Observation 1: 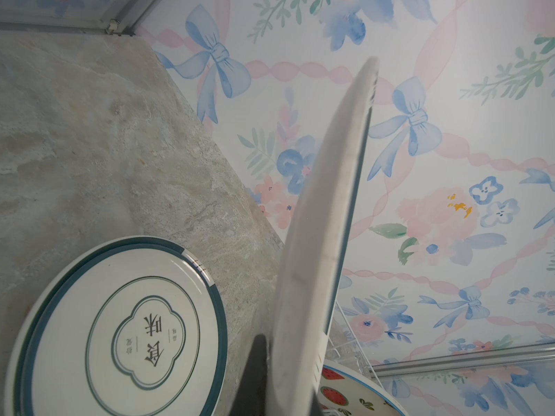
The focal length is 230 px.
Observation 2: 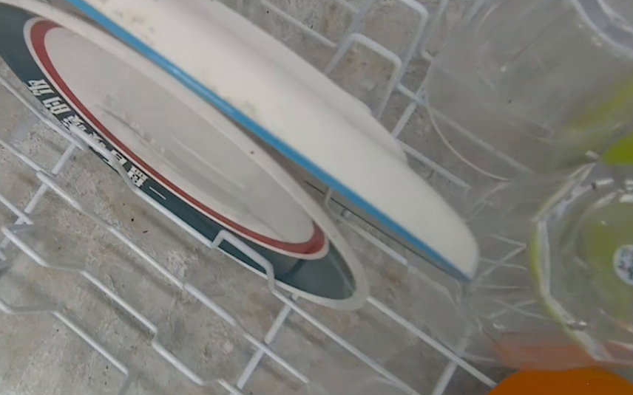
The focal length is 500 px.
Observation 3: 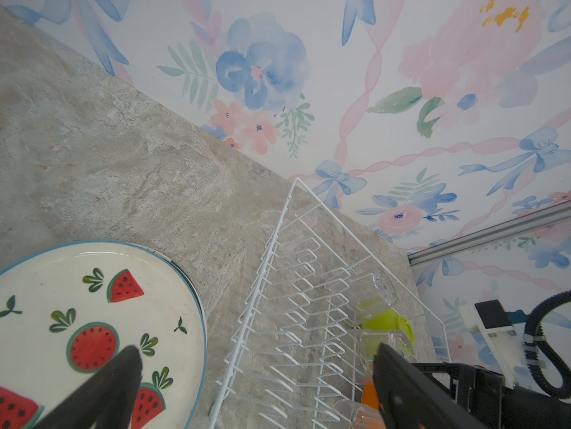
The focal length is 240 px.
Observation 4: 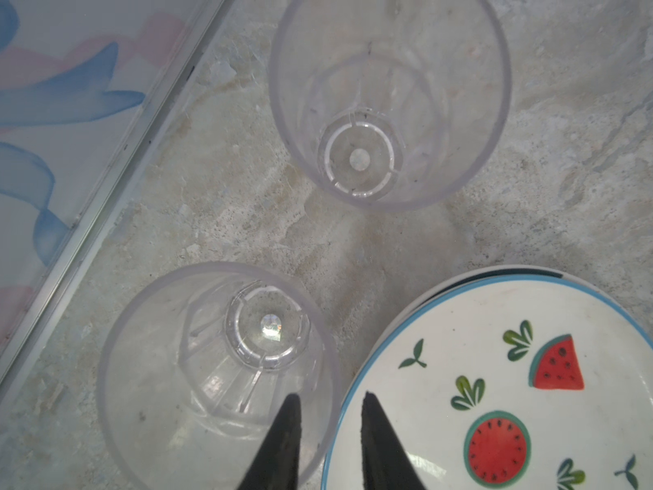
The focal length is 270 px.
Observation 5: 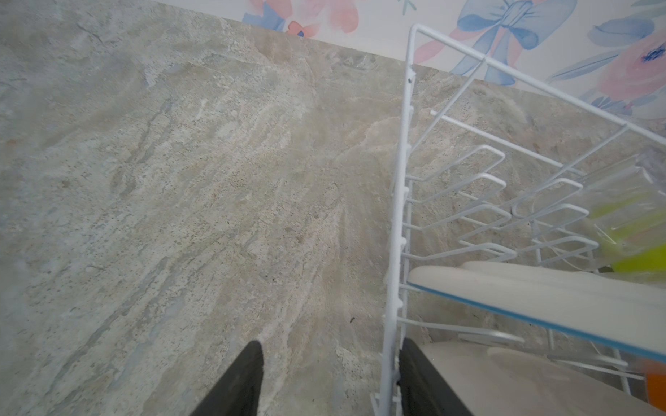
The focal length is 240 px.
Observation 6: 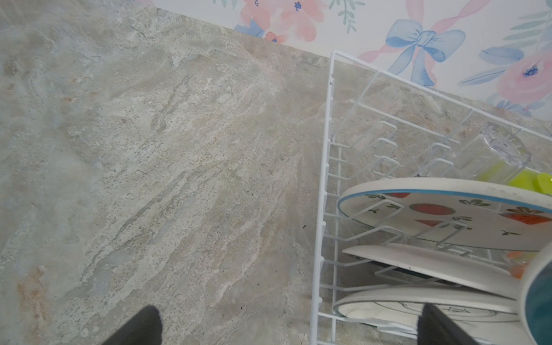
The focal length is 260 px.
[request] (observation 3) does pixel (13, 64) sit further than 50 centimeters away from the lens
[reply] no
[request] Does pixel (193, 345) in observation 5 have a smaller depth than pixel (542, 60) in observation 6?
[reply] yes
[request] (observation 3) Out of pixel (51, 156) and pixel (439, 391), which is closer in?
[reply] pixel (439, 391)
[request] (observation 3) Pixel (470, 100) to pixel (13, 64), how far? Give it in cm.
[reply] 70.8 centimeters
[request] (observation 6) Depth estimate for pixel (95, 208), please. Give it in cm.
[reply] 27.2 centimeters
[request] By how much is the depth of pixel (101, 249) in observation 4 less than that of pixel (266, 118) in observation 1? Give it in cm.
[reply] 29.7 centimeters
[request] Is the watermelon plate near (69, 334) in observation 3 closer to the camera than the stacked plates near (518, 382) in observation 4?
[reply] no
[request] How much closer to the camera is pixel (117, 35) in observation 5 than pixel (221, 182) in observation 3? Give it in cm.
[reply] 19.2 centimeters
